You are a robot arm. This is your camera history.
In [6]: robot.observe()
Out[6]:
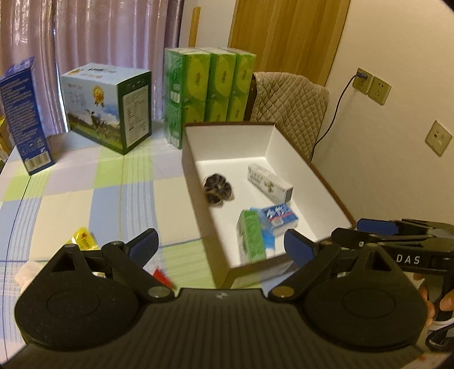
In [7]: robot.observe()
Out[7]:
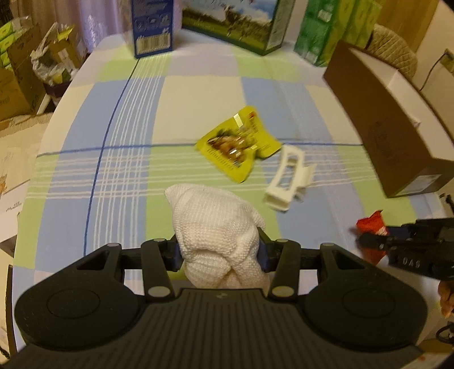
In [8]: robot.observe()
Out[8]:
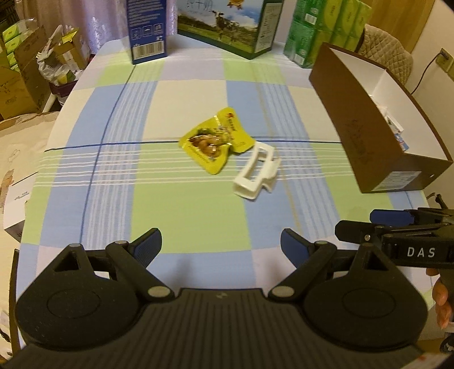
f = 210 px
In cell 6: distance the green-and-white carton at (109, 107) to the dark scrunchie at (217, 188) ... 31.7 cm
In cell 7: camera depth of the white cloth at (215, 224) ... 11.9 cm
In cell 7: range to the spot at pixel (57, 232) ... 18.8 cm
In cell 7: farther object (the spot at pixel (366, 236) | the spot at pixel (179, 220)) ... the spot at pixel (366, 236)
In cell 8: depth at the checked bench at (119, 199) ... 26.0 cm
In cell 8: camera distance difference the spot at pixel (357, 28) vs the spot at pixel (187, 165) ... 12.2 cm
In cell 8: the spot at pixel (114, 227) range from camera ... 24.0 cm
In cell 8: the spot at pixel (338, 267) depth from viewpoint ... 8.3 cm
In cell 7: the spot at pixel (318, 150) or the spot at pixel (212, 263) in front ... the spot at pixel (212, 263)
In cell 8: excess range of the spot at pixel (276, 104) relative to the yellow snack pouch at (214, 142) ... 8.9 cm
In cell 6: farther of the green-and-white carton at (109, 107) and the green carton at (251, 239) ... the green-and-white carton
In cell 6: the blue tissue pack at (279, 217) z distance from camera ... 40.9 cm
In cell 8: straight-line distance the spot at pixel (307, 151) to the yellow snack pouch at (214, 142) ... 16.2 cm
